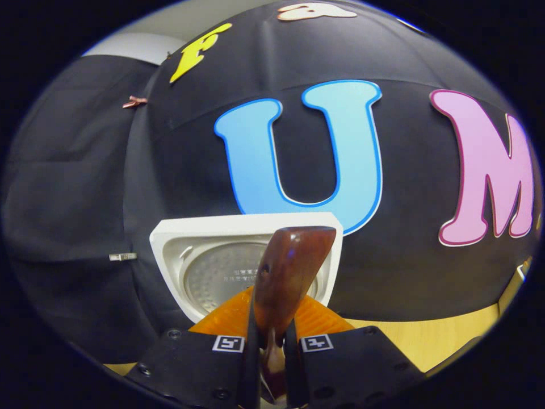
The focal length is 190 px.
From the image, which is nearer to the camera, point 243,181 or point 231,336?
point 231,336

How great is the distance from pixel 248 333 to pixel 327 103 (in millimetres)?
318

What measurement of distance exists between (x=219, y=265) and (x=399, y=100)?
1.171 ft

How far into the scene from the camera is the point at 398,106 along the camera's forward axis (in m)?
0.184

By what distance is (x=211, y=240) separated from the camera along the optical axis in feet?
0.580

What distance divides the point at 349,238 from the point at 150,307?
73.2 cm

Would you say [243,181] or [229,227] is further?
[243,181]

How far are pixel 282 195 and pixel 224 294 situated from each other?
200mm

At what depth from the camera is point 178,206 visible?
442 mm

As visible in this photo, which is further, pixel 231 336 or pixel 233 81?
pixel 233 81

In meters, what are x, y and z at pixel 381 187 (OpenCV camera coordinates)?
(0.164, -0.029, 0.239)

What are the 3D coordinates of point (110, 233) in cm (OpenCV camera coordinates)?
(-54.8, 10.6, 43.5)

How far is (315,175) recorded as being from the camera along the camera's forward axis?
281mm

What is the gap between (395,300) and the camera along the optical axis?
0.944 feet

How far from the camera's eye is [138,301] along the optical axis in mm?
466

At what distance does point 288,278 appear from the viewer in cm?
6.9

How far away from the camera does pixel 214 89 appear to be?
32.4cm

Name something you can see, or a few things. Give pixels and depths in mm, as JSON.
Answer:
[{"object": "cooker lid", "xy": [218, 267], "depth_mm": 191}, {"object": "brown wooden spoon", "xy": [289, 272], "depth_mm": 69}]
